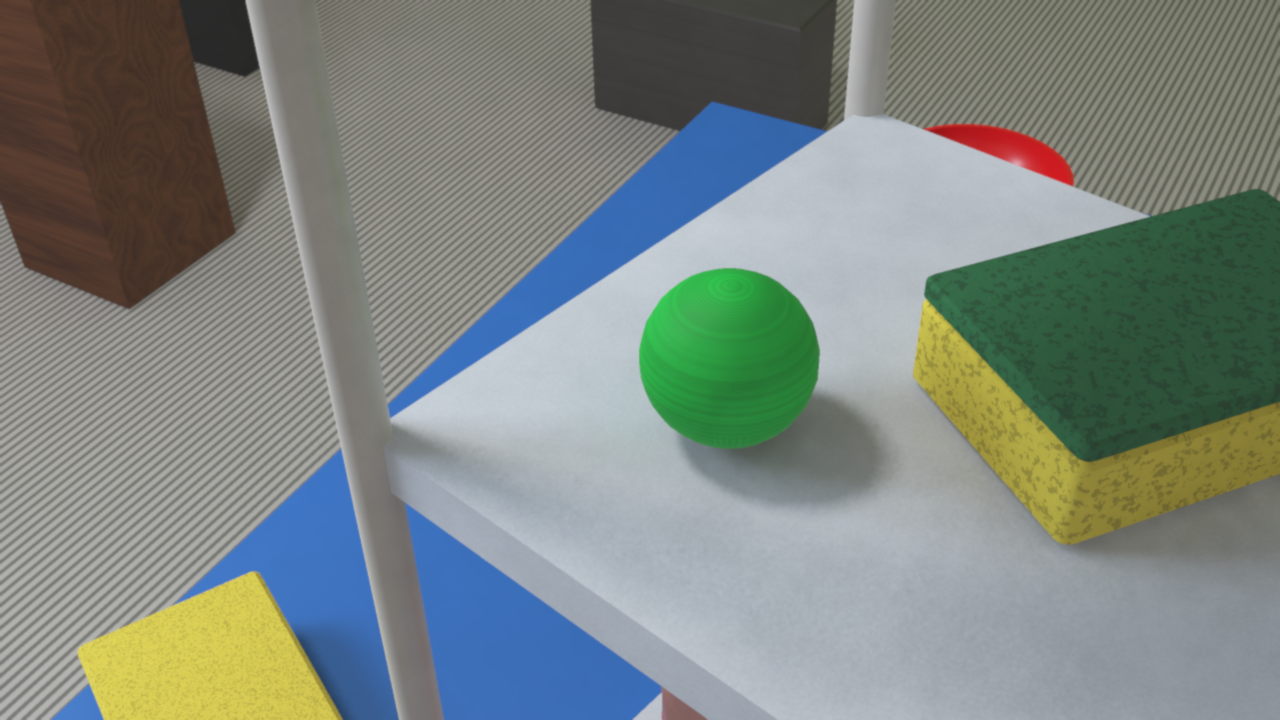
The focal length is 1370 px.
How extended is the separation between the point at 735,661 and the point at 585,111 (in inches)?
80.43

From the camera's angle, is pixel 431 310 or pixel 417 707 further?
pixel 431 310

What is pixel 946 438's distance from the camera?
1.097ft

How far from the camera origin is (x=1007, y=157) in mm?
829

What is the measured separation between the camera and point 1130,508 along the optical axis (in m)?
0.304

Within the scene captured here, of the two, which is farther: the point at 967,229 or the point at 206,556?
the point at 206,556

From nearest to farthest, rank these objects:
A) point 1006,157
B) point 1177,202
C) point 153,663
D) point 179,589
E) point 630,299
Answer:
point 630,299 → point 153,663 → point 1006,157 → point 179,589 → point 1177,202

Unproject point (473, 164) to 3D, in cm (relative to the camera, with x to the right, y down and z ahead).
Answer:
(-26.0, -30.5, 214.5)

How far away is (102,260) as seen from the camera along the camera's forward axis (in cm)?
182.5

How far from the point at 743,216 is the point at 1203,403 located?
0.156 metres

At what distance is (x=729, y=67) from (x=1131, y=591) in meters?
1.860

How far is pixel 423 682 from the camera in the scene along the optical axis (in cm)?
39.3

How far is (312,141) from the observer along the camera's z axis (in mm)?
280

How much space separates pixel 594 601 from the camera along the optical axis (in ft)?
0.985

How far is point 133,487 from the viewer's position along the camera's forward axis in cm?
160.2

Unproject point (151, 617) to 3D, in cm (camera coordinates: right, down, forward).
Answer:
(-19.3, 10.2, 54.2)

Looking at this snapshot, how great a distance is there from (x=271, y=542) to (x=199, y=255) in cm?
142.4
